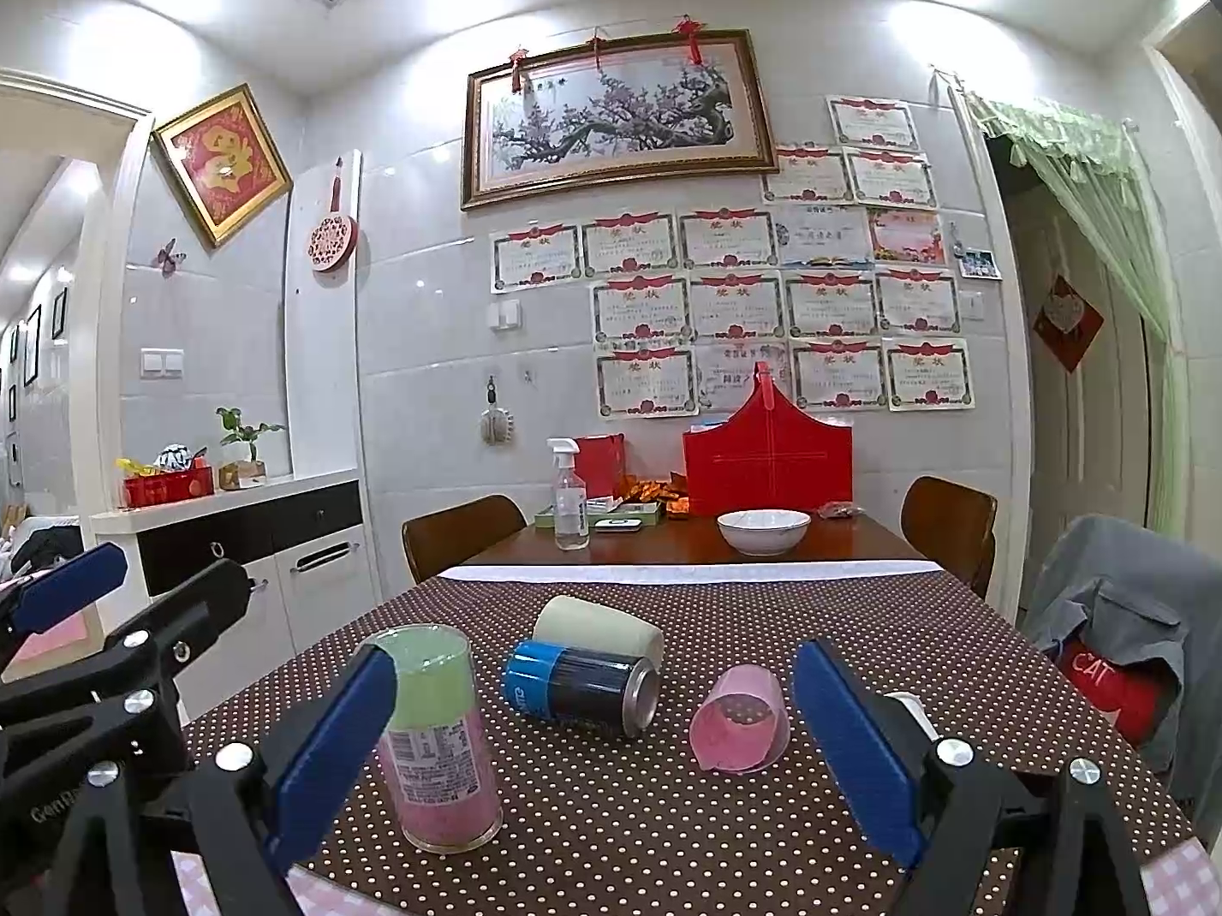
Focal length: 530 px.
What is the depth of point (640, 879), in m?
0.236
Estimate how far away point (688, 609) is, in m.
0.654
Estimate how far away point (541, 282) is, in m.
1.468
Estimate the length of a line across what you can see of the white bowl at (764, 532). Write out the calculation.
Real span ≈ 15.0 cm
Opposite edges: (720, 533), (806, 533)
Span in the image = 806 - 720 = 86 px
